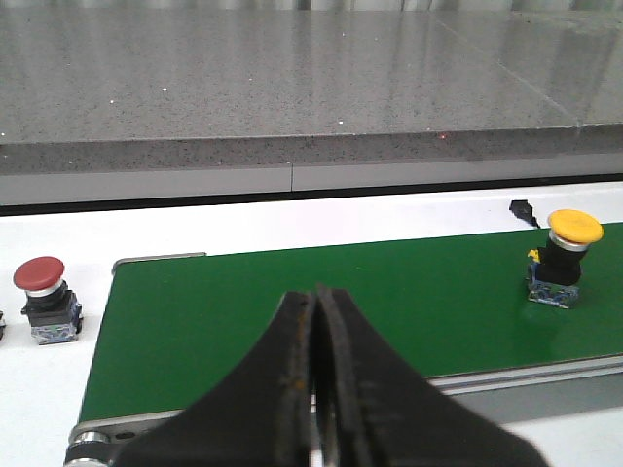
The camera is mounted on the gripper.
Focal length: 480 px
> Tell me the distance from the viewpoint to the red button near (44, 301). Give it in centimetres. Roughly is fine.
Around 40 centimetres.
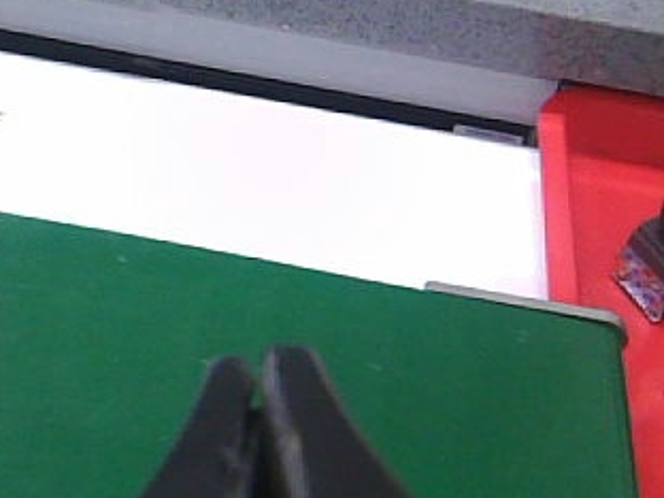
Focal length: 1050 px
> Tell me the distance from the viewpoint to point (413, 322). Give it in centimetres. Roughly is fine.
Around 41 centimetres.
